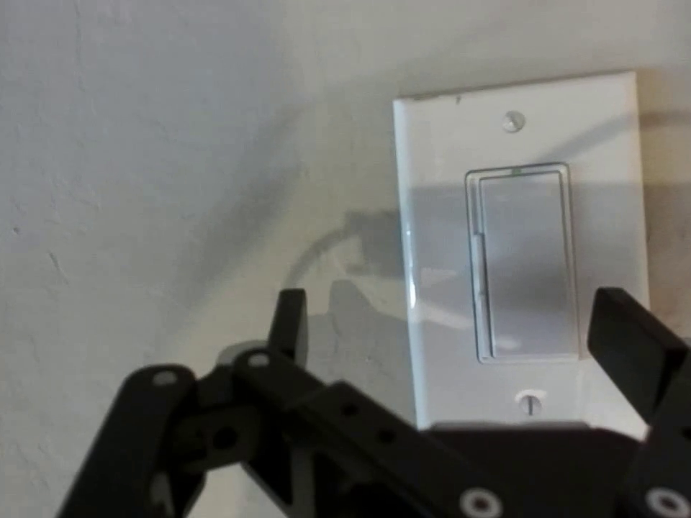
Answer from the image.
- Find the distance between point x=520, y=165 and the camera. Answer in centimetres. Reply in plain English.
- About 17.9 centimetres from the camera.
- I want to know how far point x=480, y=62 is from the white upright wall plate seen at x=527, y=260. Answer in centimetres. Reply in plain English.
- Roughly 7.2 centimetres.
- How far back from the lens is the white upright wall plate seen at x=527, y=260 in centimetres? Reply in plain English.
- About 17.7 centimetres from the camera.
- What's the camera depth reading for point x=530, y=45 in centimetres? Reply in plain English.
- It's roughly 18.4 centimetres from the lens.
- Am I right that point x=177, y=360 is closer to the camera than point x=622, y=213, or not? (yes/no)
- No.
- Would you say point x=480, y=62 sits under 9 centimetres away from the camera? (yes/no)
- No.
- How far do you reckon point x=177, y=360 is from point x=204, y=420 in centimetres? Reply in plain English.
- It comes to 11.2 centimetres.
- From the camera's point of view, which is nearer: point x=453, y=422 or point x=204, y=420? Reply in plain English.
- Point x=204, y=420 is nearer.
